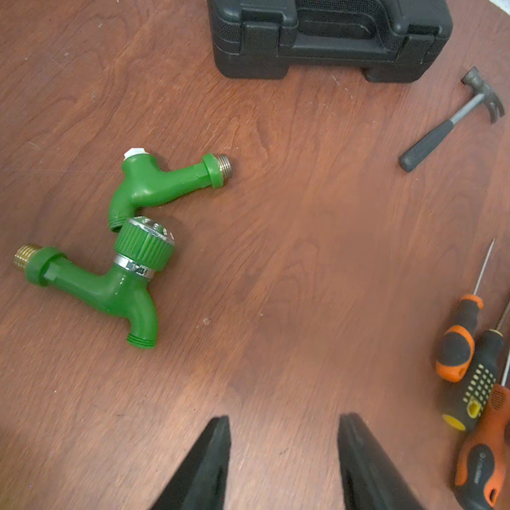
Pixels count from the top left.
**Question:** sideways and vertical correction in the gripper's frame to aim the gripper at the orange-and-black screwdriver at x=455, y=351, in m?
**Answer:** 0.15 right / 0.10 down

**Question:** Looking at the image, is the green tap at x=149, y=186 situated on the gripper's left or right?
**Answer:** left

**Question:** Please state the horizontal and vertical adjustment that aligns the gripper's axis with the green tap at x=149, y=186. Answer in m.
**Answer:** 0.11 left / 0.03 up

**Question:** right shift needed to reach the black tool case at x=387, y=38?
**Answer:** Yes.

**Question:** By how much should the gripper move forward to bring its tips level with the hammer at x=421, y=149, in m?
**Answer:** 0.26

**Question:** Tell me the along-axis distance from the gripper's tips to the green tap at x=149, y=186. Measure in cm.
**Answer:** 17

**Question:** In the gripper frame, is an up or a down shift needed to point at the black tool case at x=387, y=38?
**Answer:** up

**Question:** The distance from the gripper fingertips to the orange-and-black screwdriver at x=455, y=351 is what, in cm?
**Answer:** 22

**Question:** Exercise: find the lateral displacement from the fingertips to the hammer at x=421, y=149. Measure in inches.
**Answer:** 6 right

